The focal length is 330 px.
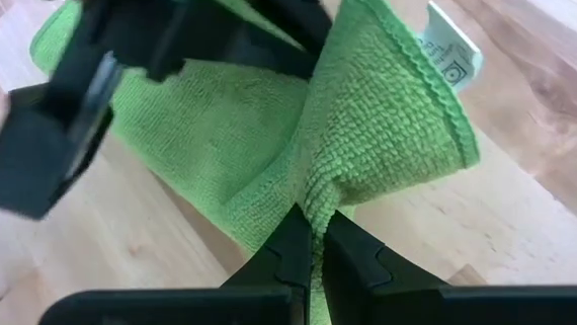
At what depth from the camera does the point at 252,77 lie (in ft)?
0.51

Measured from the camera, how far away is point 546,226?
13.4cm

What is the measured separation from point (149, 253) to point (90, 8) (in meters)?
0.12

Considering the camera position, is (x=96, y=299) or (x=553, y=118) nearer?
(x=96, y=299)

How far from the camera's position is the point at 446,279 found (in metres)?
0.14

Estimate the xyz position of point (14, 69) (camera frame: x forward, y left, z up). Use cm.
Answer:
(20.4, 17.1, 5.8)

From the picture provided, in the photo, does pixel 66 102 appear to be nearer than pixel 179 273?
Yes

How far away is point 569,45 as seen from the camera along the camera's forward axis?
5.42 inches

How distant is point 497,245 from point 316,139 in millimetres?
100

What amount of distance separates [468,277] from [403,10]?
12.4 cm

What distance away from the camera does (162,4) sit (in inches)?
3.52

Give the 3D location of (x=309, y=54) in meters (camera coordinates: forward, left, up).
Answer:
(0.120, -0.008, 0.040)

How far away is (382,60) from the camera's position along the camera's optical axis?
0.284 ft

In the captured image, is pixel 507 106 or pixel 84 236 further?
pixel 84 236

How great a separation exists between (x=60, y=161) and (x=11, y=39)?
0.583ft

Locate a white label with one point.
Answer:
[446, 55]

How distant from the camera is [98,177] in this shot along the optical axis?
18.4cm

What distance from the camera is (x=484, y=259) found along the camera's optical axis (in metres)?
0.14
